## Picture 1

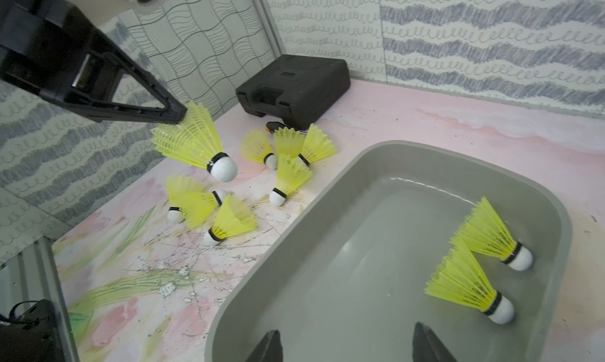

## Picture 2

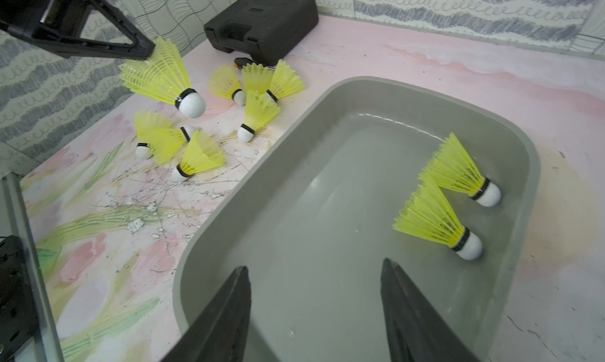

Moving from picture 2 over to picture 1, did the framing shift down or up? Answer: up
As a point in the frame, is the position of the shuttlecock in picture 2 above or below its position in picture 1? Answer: above
